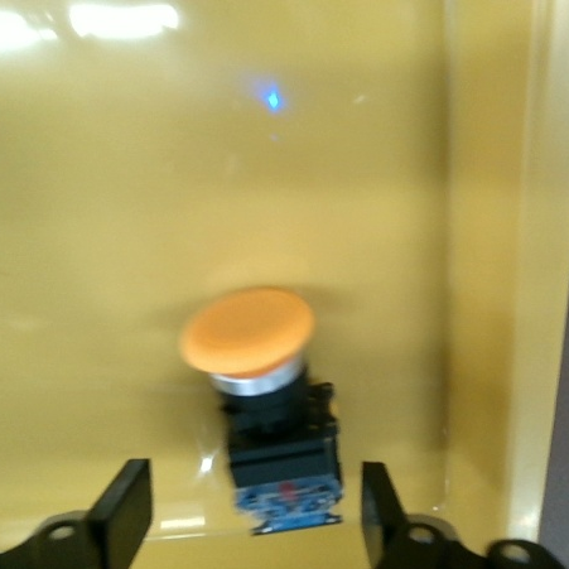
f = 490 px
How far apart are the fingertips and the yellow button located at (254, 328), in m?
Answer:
Roughly 0.056 m.
